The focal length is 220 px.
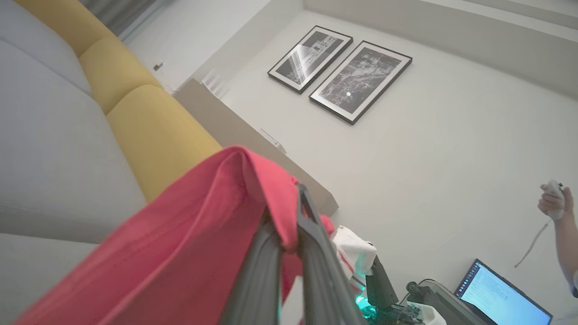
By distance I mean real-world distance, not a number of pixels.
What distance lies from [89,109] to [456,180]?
6.231ft

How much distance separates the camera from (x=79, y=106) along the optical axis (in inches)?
38.79

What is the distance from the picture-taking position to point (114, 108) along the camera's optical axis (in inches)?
53.68

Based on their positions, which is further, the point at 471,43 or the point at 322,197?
the point at 471,43

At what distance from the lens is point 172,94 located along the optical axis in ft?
5.82

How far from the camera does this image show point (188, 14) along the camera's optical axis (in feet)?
7.50

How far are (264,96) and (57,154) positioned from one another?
1.42m

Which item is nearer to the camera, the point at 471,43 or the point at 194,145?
the point at 194,145

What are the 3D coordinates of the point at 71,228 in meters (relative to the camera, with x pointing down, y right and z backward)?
(0.139, -0.549, -0.532)

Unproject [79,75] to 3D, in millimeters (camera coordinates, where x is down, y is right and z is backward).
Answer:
(-648, -1386, -1387)

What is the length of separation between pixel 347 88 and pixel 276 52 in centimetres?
85.5

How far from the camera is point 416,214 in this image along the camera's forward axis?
112.2 centimetres

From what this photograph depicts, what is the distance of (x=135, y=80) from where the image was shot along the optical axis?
1.44 m

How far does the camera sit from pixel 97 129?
96.0 centimetres

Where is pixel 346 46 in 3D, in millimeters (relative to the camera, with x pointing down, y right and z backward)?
(-1006, 455, -1737)

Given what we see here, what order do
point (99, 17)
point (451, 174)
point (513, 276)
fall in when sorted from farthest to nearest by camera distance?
point (99, 17) > point (451, 174) > point (513, 276)

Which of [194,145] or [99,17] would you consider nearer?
[194,145]

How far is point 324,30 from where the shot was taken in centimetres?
189.4

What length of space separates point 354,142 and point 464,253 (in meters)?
0.80

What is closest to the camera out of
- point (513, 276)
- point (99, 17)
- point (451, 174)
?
point (513, 276)

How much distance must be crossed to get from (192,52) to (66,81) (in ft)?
3.50

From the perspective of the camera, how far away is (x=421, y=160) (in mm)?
1217

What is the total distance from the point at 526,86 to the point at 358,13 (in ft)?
4.10
